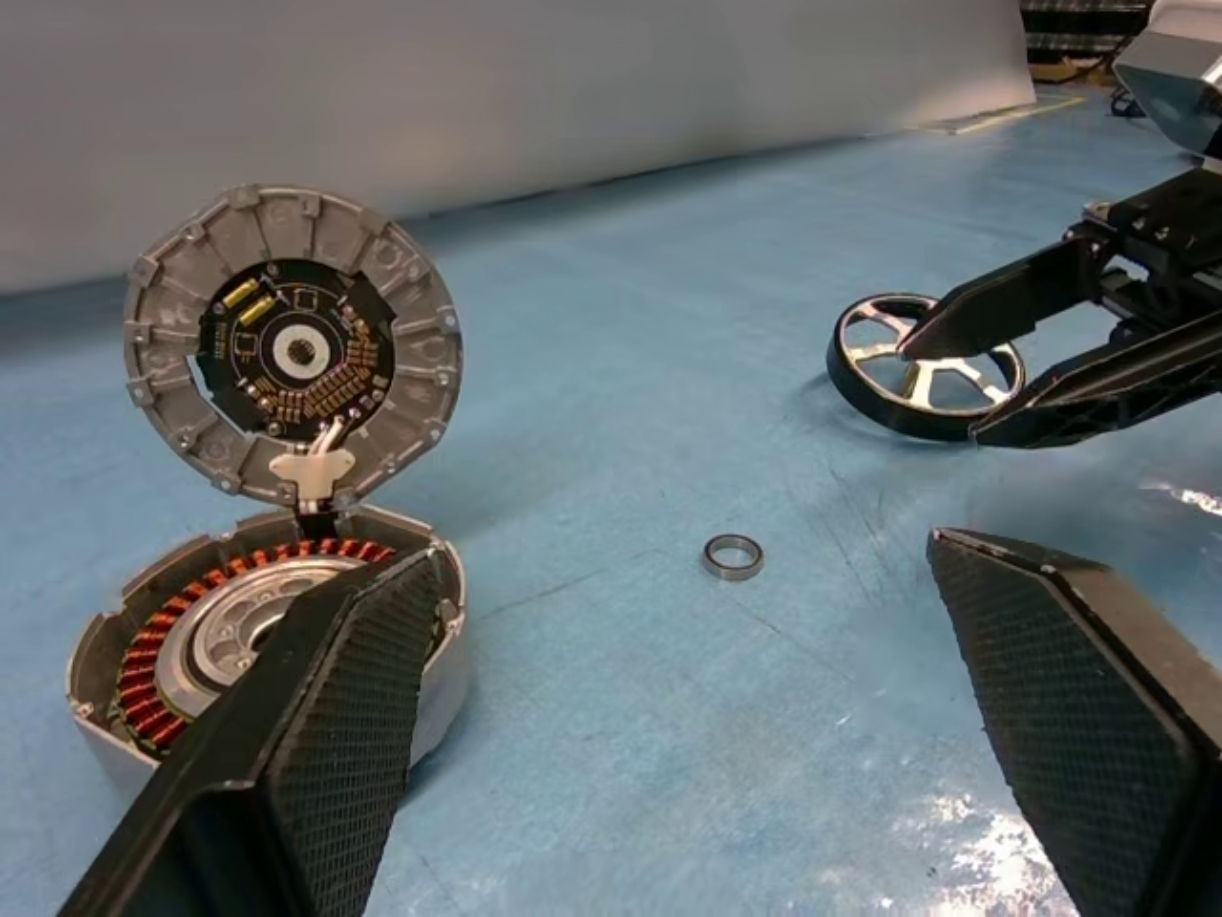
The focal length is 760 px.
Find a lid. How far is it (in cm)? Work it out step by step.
Position in the image: (294, 342)
Edges: (195, 217), (390, 474)
Size in pixels = sqrt((390 - 195)^2 + (474 - 217)^2) = 323 px
Physical size ≈ 8.0 cm
Depth = focal length * physical size / size in pixels = 760 * 8.0 / 323 = 18.8 cm
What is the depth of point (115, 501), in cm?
26.2
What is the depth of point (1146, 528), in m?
0.25
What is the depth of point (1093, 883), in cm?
7.0
